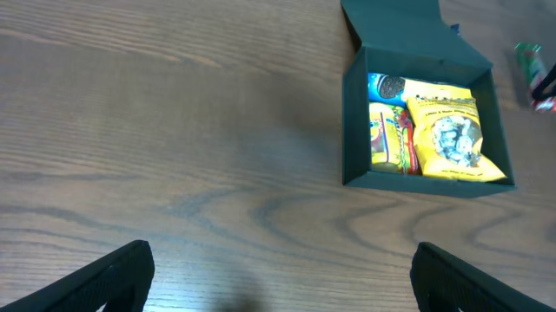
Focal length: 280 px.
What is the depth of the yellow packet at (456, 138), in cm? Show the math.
Actual span ≈ 8.9 cm
Edge pixels: (415, 145), (481, 134)
Span in pixels = √((481 − 415)² + (145 − 134)²) = 67 px
Distance from the camera = focal length × actual span / span in pixels = 280 × 8.9 / 67 = 37.2 cm
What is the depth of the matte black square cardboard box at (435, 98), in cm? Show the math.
Actual span ≈ 21.4 cm
Edge pixels: (343, 99), (496, 98)
Span in pixels = √((496 − 343)² + (99 − 98)²) = 153 px
Distance from the camera = focal length × actual span / span in pixels = 280 × 21.4 / 153 = 39.2 cm
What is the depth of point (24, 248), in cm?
32.0
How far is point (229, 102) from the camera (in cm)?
41.4
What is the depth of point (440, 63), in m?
0.408
